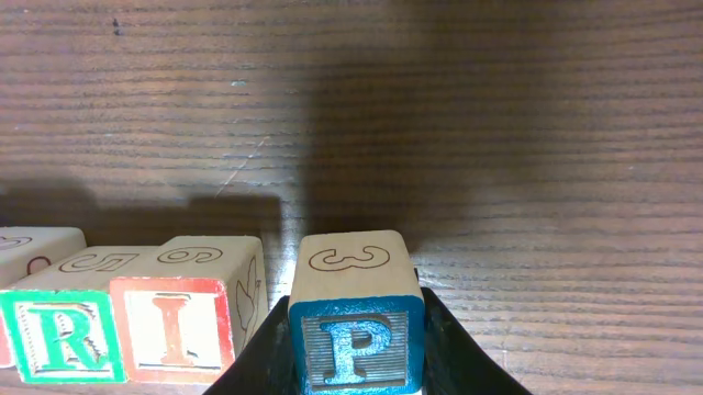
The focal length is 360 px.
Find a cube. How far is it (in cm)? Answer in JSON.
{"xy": [355, 303], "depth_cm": 7.6}
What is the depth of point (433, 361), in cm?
6.2
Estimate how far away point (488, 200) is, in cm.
10.8
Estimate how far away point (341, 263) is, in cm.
8.9
